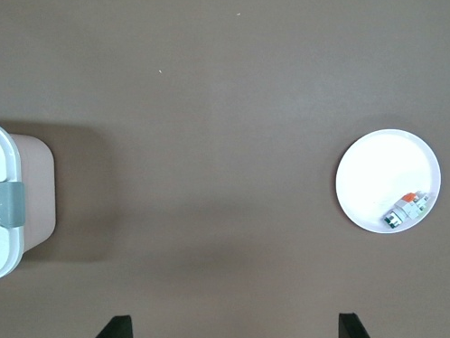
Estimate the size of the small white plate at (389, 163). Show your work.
Actual size ≈ 18.3 cm
Edge pixels: (336, 181), (440, 181)
Size in pixels = 440 − 336 = 104 px
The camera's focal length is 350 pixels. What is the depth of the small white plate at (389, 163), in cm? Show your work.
Distance from the camera = focal length × actual size / size in pixels = 350 × 18.3 / 104 = 61.6 cm
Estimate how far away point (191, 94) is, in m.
0.617
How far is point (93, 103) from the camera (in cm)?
62.2
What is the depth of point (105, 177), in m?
0.640
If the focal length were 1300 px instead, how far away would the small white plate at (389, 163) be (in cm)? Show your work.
Distance from the camera = focal length × actual size / size in pixels = 1300 × 18.3 / 104 = 228.8 cm
